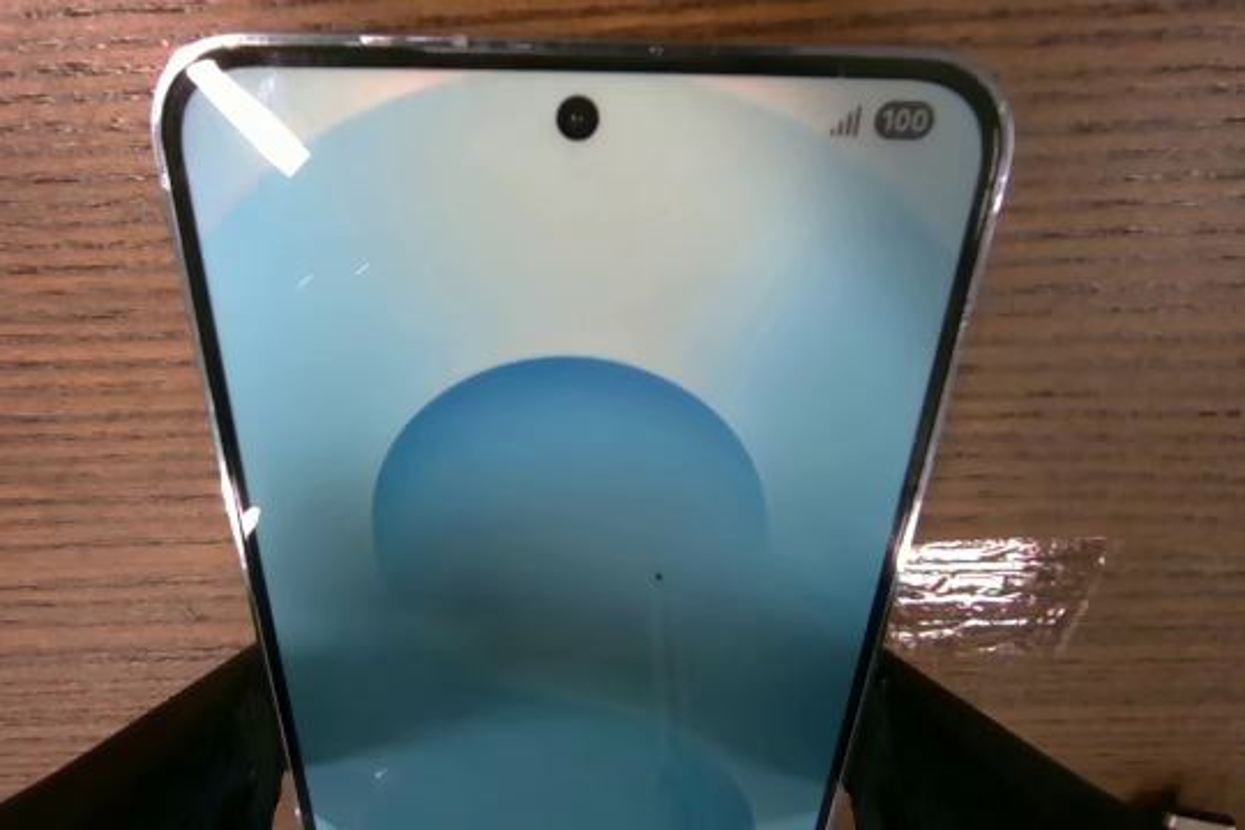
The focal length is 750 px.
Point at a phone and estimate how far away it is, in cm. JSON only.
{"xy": [579, 266], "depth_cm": 6.4}
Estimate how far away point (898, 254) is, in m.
0.064
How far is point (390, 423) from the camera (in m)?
0.070
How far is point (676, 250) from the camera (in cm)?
6.4
